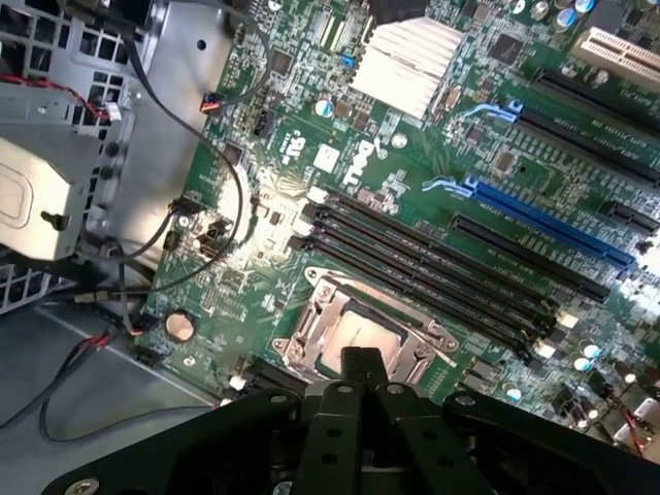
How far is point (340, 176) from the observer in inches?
9.22

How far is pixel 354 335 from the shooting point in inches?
9.83

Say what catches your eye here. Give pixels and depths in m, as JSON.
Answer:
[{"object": "board", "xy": [414, 186], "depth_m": 0.227}, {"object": "finned heatsink", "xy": [407, 63], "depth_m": 0.203}, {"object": "cpu", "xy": [356, 334], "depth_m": 0.249}]

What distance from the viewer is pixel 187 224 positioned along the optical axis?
0.258m

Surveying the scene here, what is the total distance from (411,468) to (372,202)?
17.0 cm

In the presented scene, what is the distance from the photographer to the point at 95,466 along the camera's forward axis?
7.6 cm

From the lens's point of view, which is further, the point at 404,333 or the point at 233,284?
the point at 233,284

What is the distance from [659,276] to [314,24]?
0.229 m

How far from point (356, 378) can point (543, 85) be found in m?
0.167

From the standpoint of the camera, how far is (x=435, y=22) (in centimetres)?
19.4

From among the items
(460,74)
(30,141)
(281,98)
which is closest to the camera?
(30,141)

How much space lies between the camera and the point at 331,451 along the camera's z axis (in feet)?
0.262

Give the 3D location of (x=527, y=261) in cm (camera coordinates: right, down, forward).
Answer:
(10.6, 0.5, 21.7)

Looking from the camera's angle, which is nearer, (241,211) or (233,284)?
(241,211)

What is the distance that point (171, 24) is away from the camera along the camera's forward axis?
0.244 metres

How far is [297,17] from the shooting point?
8.52 inches

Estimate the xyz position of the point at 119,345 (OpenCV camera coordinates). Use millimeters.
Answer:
(-153, 68, 293)

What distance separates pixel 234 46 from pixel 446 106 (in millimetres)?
122
